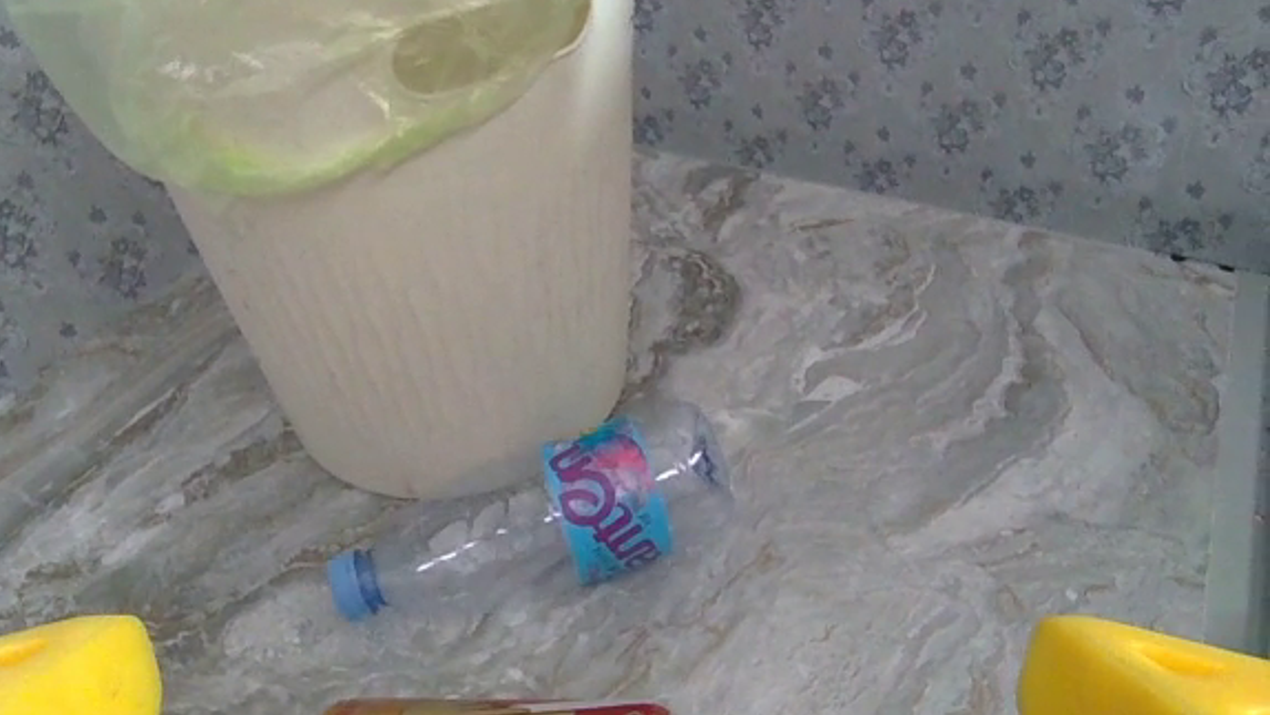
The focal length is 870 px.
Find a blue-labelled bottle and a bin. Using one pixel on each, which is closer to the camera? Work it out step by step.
Blue-labelled bottle: at (622, 494), depth: about 39.7 cm
Bin: at (381, 122), depth: about 32.2 cm
Compare the depths: 32.2 < 39.7
Closer to the camera: bin
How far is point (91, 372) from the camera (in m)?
0.610
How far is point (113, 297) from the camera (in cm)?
65.3
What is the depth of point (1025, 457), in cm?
47.8
